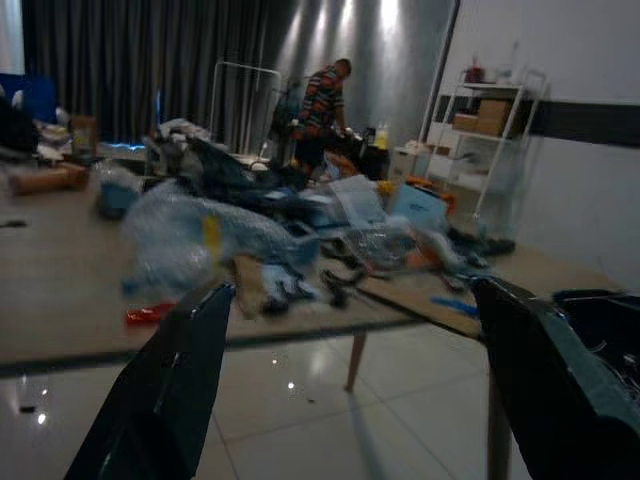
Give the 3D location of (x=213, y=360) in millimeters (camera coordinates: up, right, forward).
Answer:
(-28, -25, 92)

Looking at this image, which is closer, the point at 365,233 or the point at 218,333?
the point at 218,333

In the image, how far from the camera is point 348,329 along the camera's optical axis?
0.408m

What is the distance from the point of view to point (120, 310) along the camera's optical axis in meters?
0.364

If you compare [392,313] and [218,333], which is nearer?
[218,333]

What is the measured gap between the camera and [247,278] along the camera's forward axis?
44.4 cm

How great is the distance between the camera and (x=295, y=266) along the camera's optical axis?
0.507m

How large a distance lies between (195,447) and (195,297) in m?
0.032

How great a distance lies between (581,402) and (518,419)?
1.8cm

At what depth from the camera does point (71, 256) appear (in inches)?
17.60

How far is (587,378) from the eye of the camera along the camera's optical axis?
2.68 inches

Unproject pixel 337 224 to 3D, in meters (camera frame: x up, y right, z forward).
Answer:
(0.022, 0.024, 0.700)

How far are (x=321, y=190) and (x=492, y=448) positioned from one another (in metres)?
0.605

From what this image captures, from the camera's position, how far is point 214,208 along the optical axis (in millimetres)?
465

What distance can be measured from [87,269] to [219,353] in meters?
0.394

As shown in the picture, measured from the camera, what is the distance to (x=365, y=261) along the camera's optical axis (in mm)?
574

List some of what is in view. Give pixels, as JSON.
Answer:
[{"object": "person", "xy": [321, 104]}]

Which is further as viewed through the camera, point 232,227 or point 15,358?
point 232,227
